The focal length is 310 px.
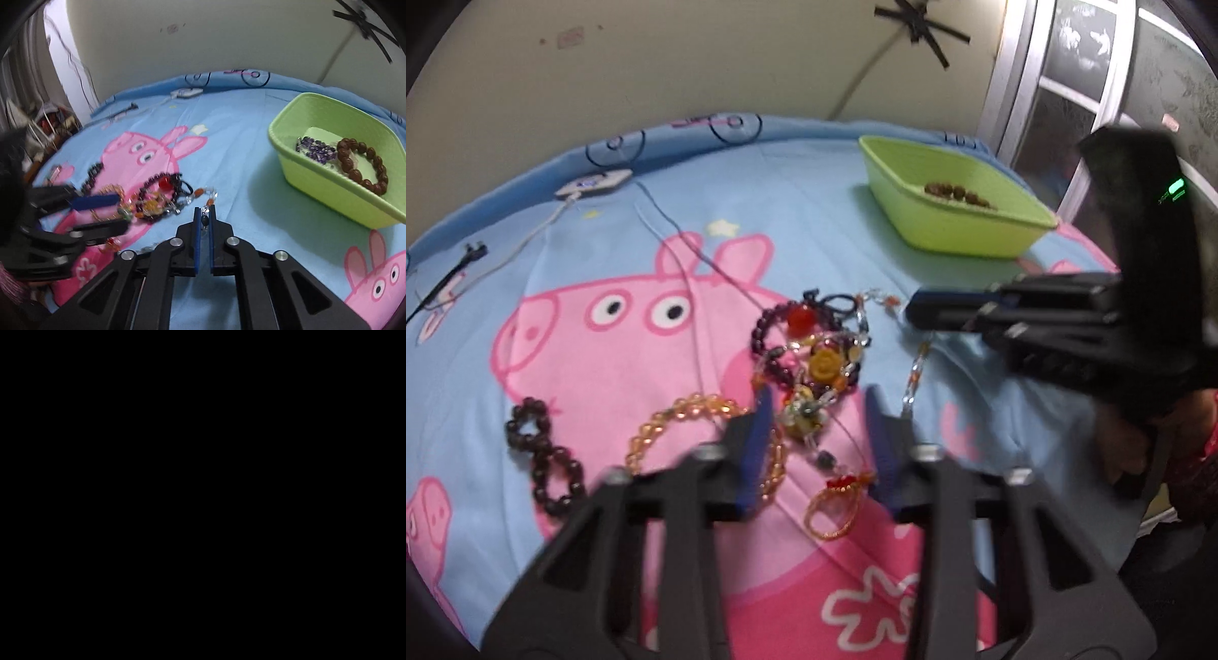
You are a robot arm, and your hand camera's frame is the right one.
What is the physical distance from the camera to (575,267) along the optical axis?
184 millimetres

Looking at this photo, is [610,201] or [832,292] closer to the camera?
[832,292]

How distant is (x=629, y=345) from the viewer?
0.487ft

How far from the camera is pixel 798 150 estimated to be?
1.177 feet

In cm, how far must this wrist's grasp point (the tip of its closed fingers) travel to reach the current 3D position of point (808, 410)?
0.7

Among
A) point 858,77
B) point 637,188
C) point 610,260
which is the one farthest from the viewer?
point 858,77

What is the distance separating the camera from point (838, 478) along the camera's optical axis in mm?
111

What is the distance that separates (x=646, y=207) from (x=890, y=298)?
23.0 cm

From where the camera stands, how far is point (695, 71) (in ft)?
0.907

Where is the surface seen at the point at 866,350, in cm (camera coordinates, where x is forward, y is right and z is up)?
(16.5, 2.7, -1.5)

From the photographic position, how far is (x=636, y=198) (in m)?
0.259

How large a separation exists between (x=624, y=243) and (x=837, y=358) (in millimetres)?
187

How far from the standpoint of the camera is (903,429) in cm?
9.0

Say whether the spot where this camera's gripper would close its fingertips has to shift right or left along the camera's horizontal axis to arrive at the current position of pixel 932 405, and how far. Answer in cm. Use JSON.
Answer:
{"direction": "right", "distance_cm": 5.8}

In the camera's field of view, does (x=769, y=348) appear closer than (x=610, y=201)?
Yes

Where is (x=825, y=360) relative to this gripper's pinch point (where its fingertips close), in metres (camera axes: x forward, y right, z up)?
(0.020, 0.005, 0.017)

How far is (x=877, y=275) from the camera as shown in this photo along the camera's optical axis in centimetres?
20.9

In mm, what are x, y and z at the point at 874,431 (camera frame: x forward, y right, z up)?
(95, 19, -35)

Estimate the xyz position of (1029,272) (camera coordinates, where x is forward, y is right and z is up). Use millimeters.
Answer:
(246, 203, 47)

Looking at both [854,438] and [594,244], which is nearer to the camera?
[854,438]

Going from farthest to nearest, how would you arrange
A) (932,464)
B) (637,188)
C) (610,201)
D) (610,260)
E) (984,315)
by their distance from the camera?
(637,188) > (610,201) > (610,260) > (984,315) > (932,464)

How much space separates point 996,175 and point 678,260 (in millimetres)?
348

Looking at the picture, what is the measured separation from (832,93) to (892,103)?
117 millimetres

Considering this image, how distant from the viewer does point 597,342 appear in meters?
0.146

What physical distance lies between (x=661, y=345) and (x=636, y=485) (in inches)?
3.99

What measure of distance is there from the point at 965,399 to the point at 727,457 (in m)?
0.125

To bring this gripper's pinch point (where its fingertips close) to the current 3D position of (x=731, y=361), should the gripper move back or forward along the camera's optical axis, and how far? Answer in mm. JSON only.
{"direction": "forward", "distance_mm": 20}
